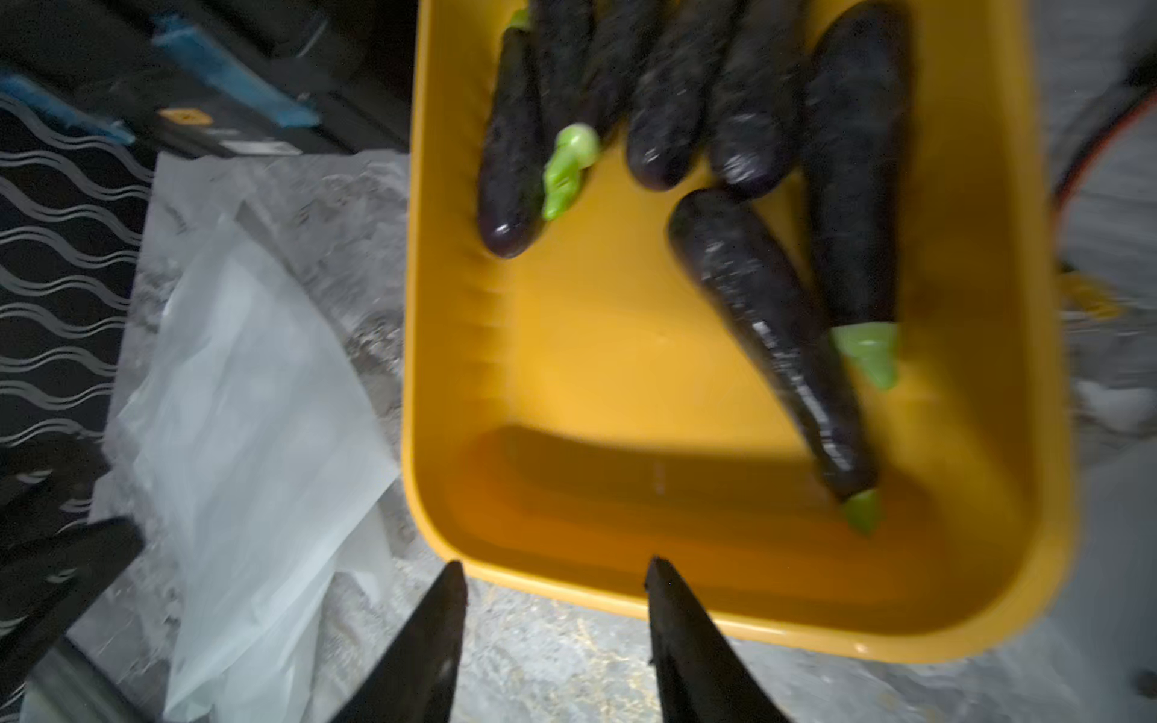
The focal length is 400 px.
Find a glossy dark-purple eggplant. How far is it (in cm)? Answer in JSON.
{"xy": [516, 144], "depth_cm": 23.4}
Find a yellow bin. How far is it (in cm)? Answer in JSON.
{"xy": [600, 443], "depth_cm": 23.8}
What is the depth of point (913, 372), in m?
0.177
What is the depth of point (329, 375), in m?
0.334
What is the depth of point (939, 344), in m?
0.165
